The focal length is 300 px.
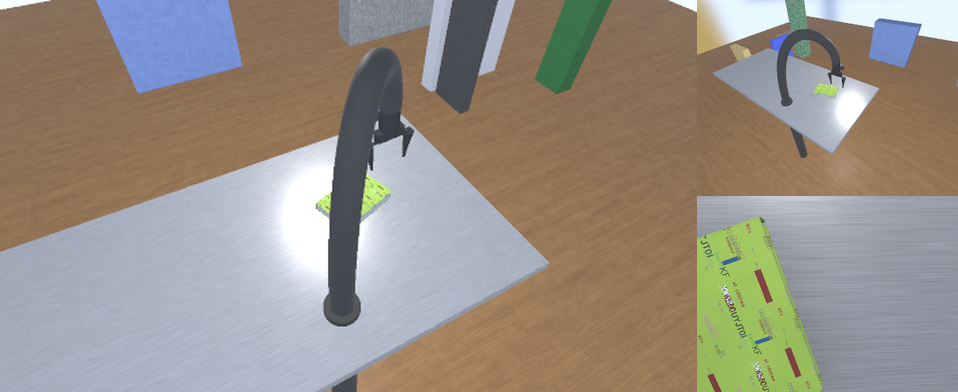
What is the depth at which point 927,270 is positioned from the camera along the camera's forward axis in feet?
0.726

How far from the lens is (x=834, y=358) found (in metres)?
0.227

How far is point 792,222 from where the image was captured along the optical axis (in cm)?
20.7

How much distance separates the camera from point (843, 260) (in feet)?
0.703

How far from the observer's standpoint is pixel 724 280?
0.599ft

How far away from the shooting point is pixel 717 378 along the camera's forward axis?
193 millimetres

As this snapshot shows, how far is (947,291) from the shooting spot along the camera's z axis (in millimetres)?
226

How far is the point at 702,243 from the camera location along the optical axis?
0.178m

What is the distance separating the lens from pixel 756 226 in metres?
0.179
